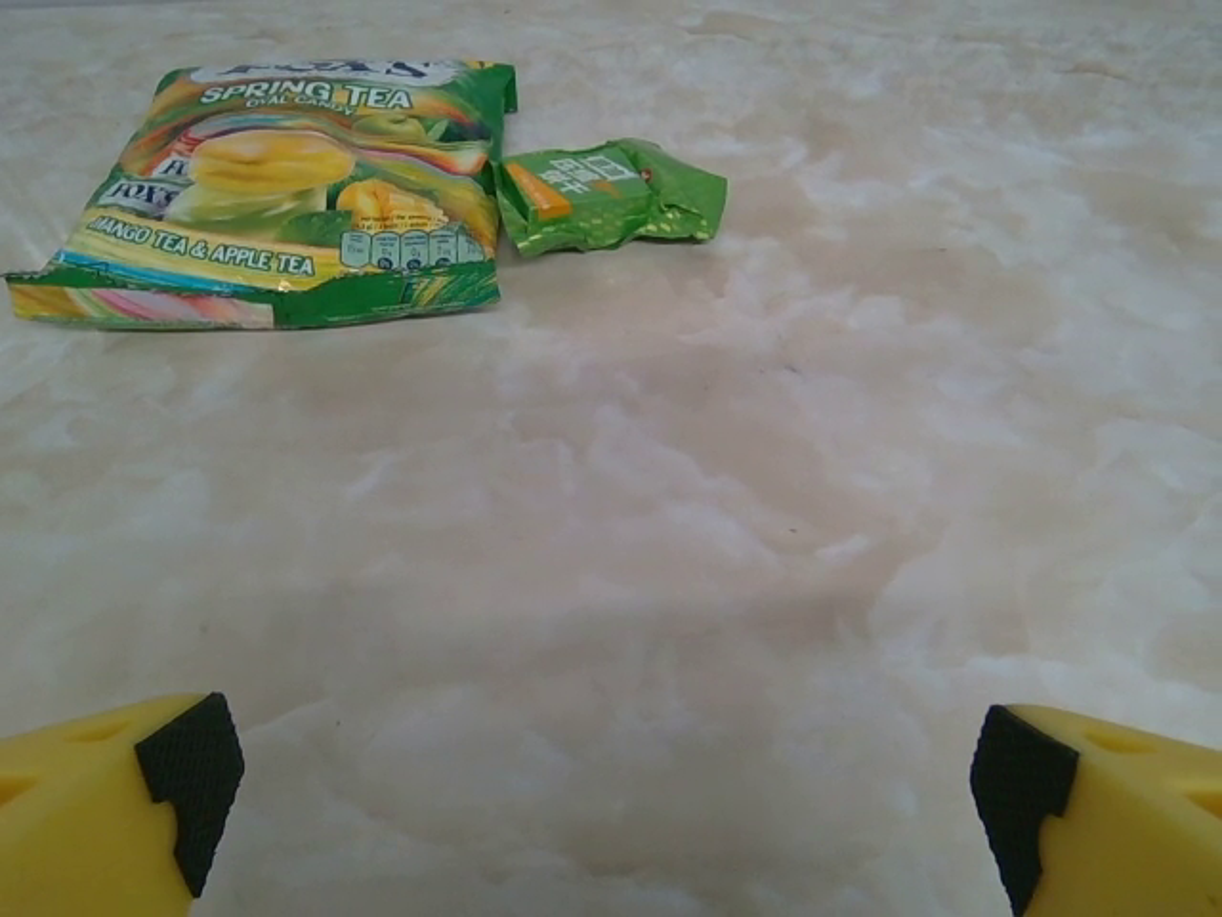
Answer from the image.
The green snack packet at x=604, y=195, length end to end?

About 0.077 meters.

In this picture, how far from the camera is the green snack packet at x=604, y=195?

About 0.235 meters.

